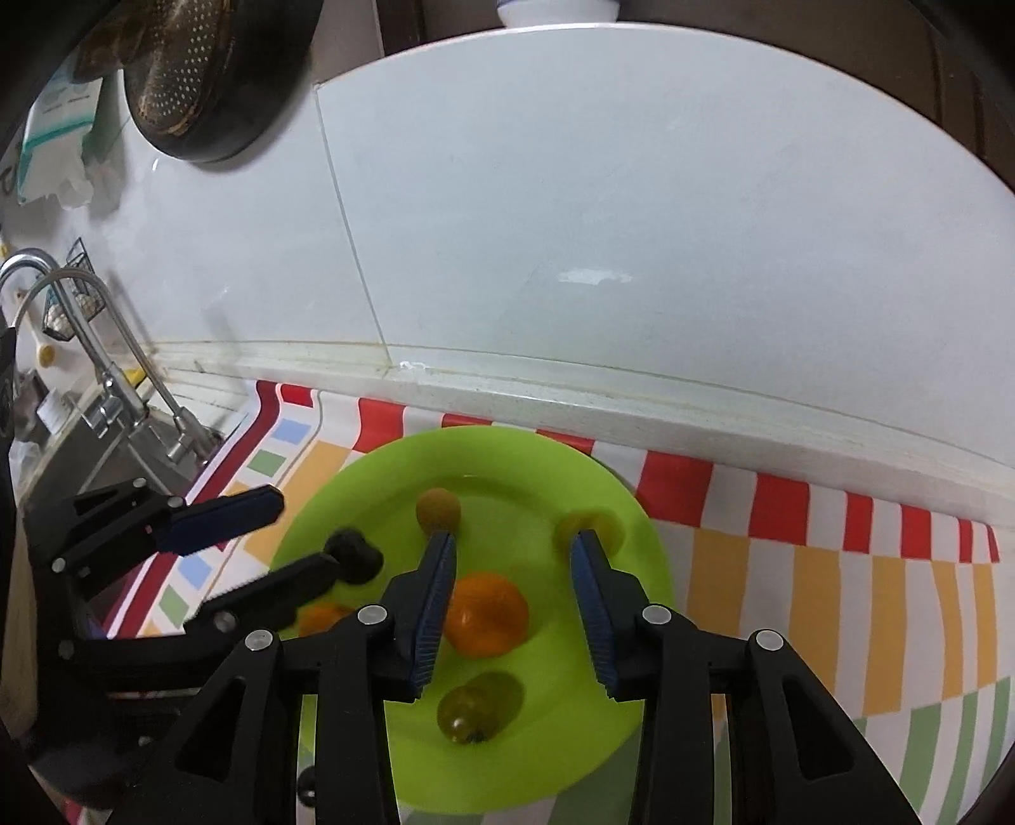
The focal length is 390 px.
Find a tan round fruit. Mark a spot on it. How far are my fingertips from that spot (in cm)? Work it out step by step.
Where the fingertips would meet: at (517, 544), depth ≈ 12.9 cm
Tan round fruit: at (438, 506), depth ≈ 20.6 cm
Ahead = object depth − fingertip depth = 20.6 − 12.9 = 7.7 cm
Right of the fingertips ≈ -4.2 cm
Down from the fingertips ≈ 0.1 cm
Straight-line distance = √(ahead² + right² + down²) = √(7.7² + (-4.2)² + 0.1²) = 8.8 cm
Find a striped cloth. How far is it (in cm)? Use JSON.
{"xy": [825, 572], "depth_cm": 17.1}
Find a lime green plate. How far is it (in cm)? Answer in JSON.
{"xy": [356, 495], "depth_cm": 22.8}
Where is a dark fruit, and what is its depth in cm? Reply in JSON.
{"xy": [354, 556], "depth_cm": 18.6}
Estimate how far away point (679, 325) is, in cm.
18.3
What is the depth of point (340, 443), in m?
0.285
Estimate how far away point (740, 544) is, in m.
0.195
